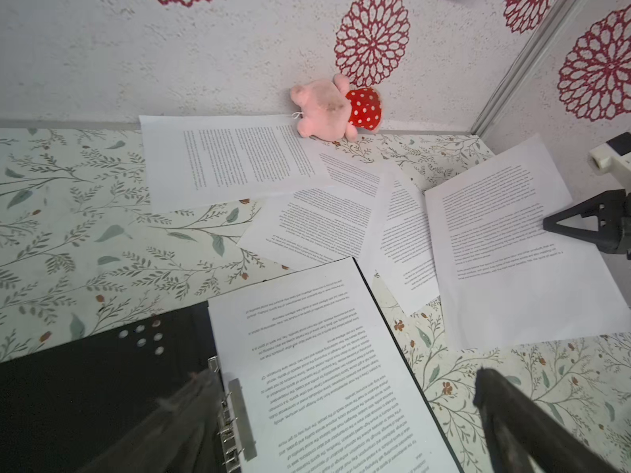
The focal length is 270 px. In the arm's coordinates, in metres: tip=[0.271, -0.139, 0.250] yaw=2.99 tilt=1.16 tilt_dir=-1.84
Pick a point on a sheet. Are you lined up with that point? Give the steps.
Sheet: pixel (527, 283)
Spot straight below the gripper: (289, 437)
Offset right in the picture ≈ 0.306 m
Offset up in the picture ≈ 0.163 m
Picture right, in the arm's axes = (cos(yaw), sin(yaw)) = (cos(2.99), sin(2.99)) = (-0.989, 0.151)
Picture up, in the arm's axes = (-sin(yaw), cos(yaw)) = (-0.151, -0.989)
Move = offset right × picture right + offset up × picture up = 0.306 × (-0.989, 0.151) + 0.163 × (-0.151, -0.989) = (-0.327, -0.115) m
Target = tip + move = (0.271, -0.139) + (-0.327, -0.115) = (-0.056, -0.254) m
Distance to move = √((-0.327)² + (-0.115)²) = 0.347 m
Lined up (within 0.02 m)? 0.347 ≥ 0.02, so no
